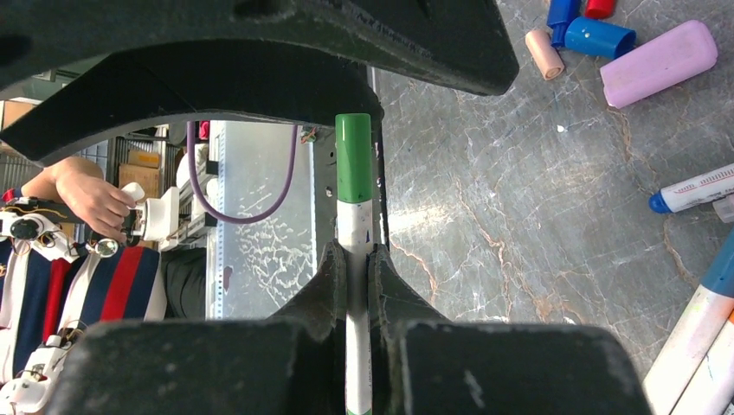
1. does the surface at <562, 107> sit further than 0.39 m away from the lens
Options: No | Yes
No
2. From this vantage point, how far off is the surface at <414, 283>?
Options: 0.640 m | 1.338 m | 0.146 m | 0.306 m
0.306 m
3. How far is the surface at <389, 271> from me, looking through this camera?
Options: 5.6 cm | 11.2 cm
11.2 cm
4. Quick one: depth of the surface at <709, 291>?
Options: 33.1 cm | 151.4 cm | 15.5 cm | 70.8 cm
15.5 cm
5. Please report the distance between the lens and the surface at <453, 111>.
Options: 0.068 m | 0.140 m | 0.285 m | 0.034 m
0.285 m
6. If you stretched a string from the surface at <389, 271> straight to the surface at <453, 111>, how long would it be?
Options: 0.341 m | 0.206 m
0.206 m
